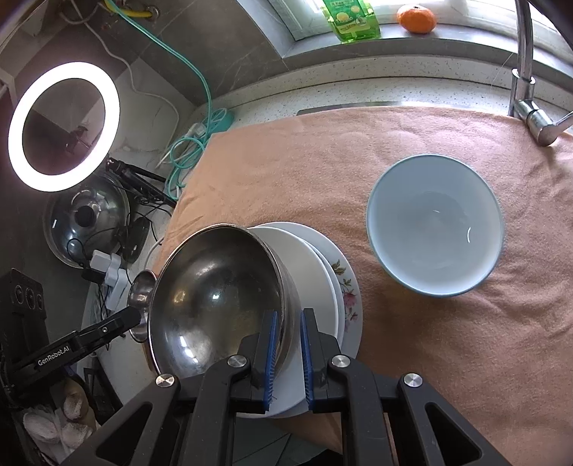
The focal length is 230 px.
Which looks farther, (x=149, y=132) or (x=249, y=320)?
(x=149, y=132)

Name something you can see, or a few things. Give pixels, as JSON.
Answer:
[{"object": "green bottle", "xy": [348, 17]}, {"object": "chrome tap", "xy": [524, 67]}, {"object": "lit ring light", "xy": [63, 126]}]

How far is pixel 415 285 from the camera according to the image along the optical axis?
13.9cm

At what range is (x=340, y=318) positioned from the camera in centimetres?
16.3

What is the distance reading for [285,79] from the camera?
459 mm

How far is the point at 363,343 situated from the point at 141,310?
332mm

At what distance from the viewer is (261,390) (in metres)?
0.064

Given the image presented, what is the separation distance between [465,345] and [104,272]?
724 mm

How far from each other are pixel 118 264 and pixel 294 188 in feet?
1.730

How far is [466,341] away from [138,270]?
2.087 ft

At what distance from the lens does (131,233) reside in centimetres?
56.8

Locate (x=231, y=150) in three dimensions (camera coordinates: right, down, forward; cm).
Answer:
(-10.4, -15.8, 41.8)

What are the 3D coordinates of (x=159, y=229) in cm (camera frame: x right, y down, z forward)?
(-30.6, -1.5, 51.0)

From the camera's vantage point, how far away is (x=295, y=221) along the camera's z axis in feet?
0.901

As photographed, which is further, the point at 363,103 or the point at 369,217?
the point at 363,103

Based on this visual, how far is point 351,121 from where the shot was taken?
0.304 metres

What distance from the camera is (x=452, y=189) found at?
155mm

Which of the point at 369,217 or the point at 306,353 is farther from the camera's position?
the point at 369,217
